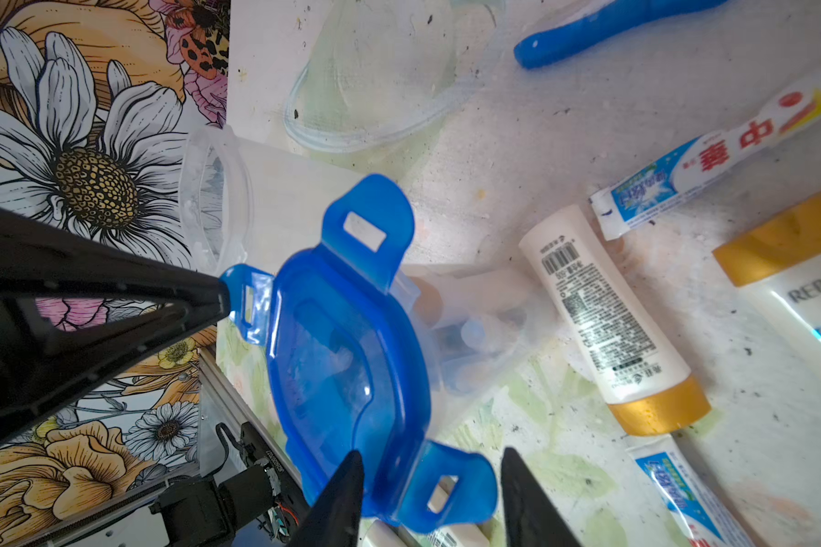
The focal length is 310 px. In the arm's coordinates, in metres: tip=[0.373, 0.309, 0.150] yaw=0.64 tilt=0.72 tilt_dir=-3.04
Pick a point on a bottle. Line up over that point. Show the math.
Bottle: at (650, 389)
Going straight down, the gripper lands at: (432, 461)
Gap right in the picture ~ 0.051 m
Gap up in the picture ~ -0.004 m
Picture right, in the arm's axes = (cos(yaw), sin(yaw)) = (cos(0.64), sin(0.64)) = (0.802, 0.597)
Picture up, in the arm's axes = (-sin(yaw), cos(yaw)) = (-0.597, 0.802)
Move = gap right * picture right + gap up * picture up = 0.051 * (0.802, 0.597) + (-0.004) * (-0.597, 0.802) = (0.043, 0.027) m
Target = tip + move = (0.373, 0.309) + (0.043, 0.027) = (0.416, 0.336) m
Distance to move = sqrt(0.043**2 + 0.027**2) = 0.051 m
Lined up before moving (within 0.02 m)? 0.051 >= 0.02, so no
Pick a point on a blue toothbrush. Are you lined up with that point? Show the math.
Blue toothbrush: at (546, 46)
Going straight down, the gripper lands at: (432, 461)
Gap right in the picture ~ -0.012 m, ignoring height (the point only appears right of the landing spot because of the viewpoint)
Gap up in the picture ~ 0.171 m
Picture right, in the arm's axes = (cos(yaw), sin(yaw)) = (cos(0.64), sin(0.64)) = (0.802, 0.597)
Picture up, in the arm's axes = (-sin(yaw), cos(yaw)) = (-0.597, 0.802)
Move = gap right * picture right + gap up * picture up = -0.012 * (0.802, 0.597) + 0.171 * (-0.597, 0.802) = (-0.112, 0.130) m
Target = tip + move = (0.373, 0.309) + (-0.112, 0.130) = (0.261, 0.439) m
Distance to move = sqrt((-0.112)**2 + 0.130**2) = 0.172 m
Lined up (within 0.02 m)? 0.172 >= 0.02, so no
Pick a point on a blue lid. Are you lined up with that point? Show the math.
Blue lid: at (330, 324)
Going straight down, the gripper lands at: (432, 461)
Gap right in the picture ~ -0.042 m
Gap up in the picture ~ 0.035 m
Picture right, in the arm's axes = (cos(yaw), sin(yaw)) = (cos(0.64), sin(0.64)) = (0.802, 0.597)
Picture up, in the arm's axes = (-sin(yaw), cos(yaw)) = (-0.597, 0.802)
Move = gap right * picture right + gap up * picture up = -0.042 * (0.802, 0.597) + 0.035 * (-0.597, 0.802) = (-0.055, 0.003) m
Target = tip + move = (0.373, 0.309) + (-0.055, 0.003) = (0.318, 0.312) m
Distance to move = sqrt((-0.055)**2 + 0.003**2) = 0.055 m
Lined up (within 0.02 m)? 0.055 >= 0.02, so no
